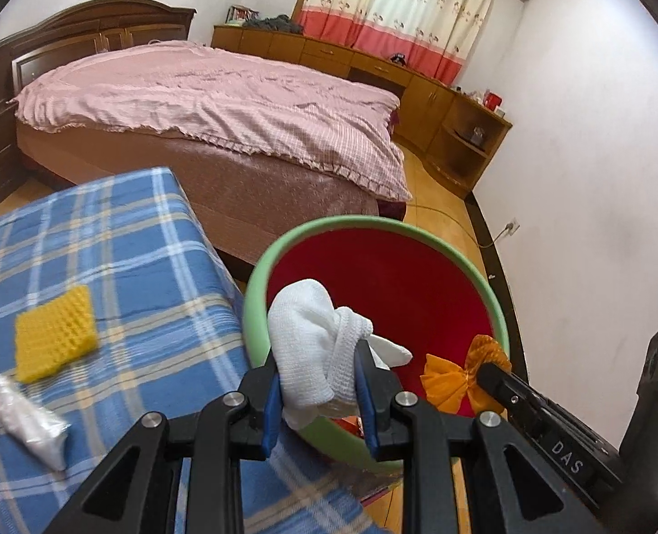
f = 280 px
- Which is the more distant of the point at (292,55) and the point at (287,94)?
- The point at (292,55)
- What's the length of the vector from the point at (218,314) to the point at (560,330)? Report lengths in millimeters.
- About 1154 mm
- I'd like the distance from the camera to the point at (295,42). Report lengths in millimeters.
- About 2173 mm
- Judge whether the point at (473,434) lies more than 100 mm away from the camera. True or false?
- False
- For this image, determine the depth of the point at (560,330). Report lengths in millimeters.
- About 776 mm
- Depth of the point at (310,435) from the viewer? Report lengths in millimeters.
- About 135 mm
- Where along the depth axis is the point at (218,314), counting from the camera? Report lengths in millimeters.
- About 190 mm
